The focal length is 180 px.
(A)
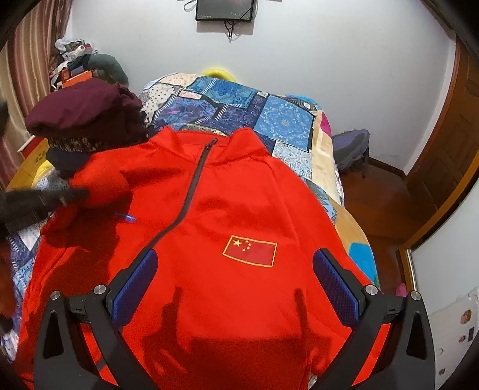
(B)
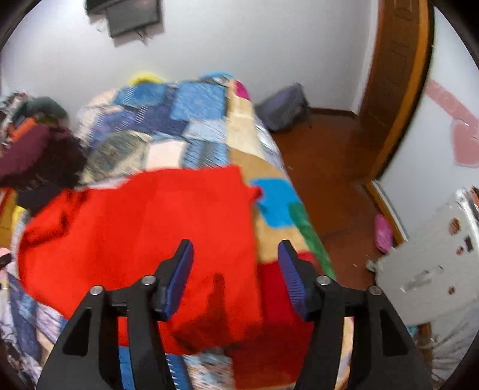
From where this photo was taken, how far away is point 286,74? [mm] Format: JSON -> {"result_mm": 1231}
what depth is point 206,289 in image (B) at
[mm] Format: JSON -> {"result_mm": 153}
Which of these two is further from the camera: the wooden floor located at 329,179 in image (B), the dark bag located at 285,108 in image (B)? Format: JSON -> {"result": "dark bag"}
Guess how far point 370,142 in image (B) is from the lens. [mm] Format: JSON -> {"result_mm": 1319}
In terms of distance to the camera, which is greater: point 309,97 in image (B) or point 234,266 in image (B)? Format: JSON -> {"result": "point 309,97 in image (B)"}
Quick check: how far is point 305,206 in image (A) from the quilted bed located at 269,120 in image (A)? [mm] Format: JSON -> {"result_mm": 423}
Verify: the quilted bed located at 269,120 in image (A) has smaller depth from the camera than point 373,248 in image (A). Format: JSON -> {"result": true}
